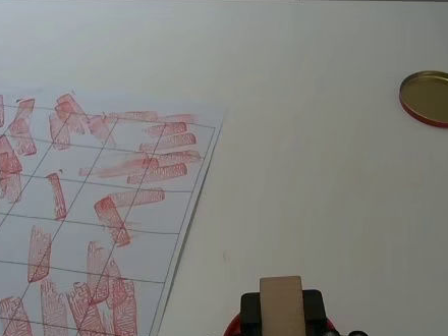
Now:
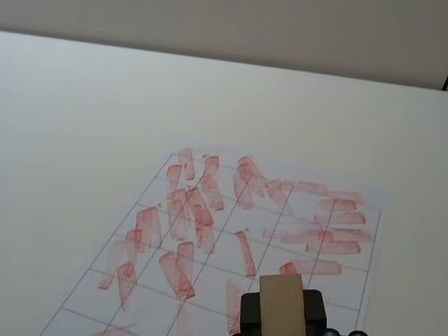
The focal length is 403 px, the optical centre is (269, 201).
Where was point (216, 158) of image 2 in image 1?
[31, 100]
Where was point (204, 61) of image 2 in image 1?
[25, 0]
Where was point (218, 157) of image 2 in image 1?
[34, 99]
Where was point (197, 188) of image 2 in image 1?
[4, 136]
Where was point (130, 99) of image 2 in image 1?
out of view
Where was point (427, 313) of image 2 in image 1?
[256, 224]
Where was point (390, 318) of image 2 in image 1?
[215, 236]
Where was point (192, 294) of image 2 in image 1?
out of view
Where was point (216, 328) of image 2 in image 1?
[14, 280]
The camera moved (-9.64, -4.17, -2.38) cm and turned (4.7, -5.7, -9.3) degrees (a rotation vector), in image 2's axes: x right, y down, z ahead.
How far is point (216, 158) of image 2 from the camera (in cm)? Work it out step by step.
Match in image 1: (31, 100)
Lens distortion: small
Without the rotation = (31, 100) rotated by (-4.7, 5.7, 9.3) degrees = (101, 107)
Parallax in x = 101 − 216 = -115 px
Pixels from centre = 101 − 269 = -168 px
Depth = (focal length × move right − pixels from centre × move ahead) / parallax = (403 × (-9.64) − (-168) × (-2.38)) / (-115) = (-3884.92 − 399.84) / (-115) = -4284.76 / (-115) = 37.3 cm
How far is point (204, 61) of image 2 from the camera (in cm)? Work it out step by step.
Match in image 1: (25, 0)
Lens distortion: small
Without the rotation = (25, 0) rotated by (-4.7, 5.7, 9.3) degrees = (114, 18)
Parallax in x = 114 − 204 = -90 px
Pixels from centre = 114 − 269 = -155 px
Depth = (focal length × move right − pixels from centre × move ahead) / parallax = (403 × (-9.64) − (-155) × (-2.38)) / (-90) = (-3884.92 − 368.9) / (-90) = -4253.82 / (-90) = 47.3 cm
